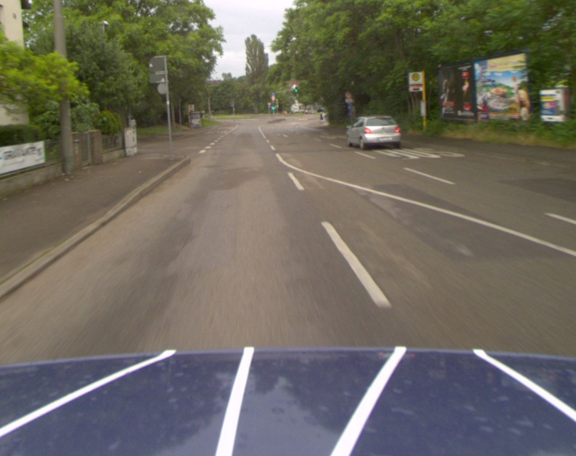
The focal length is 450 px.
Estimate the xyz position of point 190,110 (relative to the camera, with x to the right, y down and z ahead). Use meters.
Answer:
(-13.96, -16.50, 61.10)

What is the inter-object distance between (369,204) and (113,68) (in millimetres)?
13234

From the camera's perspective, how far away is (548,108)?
14848 millimetres

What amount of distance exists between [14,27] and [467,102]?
1953 centimetres

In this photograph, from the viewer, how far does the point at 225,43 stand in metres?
32.4

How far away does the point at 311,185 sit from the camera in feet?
36.7

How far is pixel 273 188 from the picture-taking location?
10.8 meters

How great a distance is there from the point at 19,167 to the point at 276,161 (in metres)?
9.25

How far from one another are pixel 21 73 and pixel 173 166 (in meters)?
5.34

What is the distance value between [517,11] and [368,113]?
64.3 feet

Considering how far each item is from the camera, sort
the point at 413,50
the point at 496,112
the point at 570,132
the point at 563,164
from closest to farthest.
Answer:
1. the point at 563,164
2. the point at 570,132
3. the point at 496,112
4. the point at 413,50

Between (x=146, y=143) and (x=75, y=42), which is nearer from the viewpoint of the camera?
(x=75, y=42)

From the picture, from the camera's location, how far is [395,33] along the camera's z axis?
75.5 feet

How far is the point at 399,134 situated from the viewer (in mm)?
17817

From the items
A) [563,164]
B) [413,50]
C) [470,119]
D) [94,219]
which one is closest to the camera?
[94,219]

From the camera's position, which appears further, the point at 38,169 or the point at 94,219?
the point at 38,169

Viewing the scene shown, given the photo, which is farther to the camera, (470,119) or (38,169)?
(470,119)

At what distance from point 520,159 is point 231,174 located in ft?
28.6

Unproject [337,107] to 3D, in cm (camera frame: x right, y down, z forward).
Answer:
(543, -1312, 4802)

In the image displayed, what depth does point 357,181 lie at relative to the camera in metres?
11.8

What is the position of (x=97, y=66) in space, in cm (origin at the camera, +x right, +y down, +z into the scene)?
(-754, -622, 1624)

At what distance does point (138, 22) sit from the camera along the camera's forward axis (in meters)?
29.8

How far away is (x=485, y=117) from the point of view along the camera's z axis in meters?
18.9
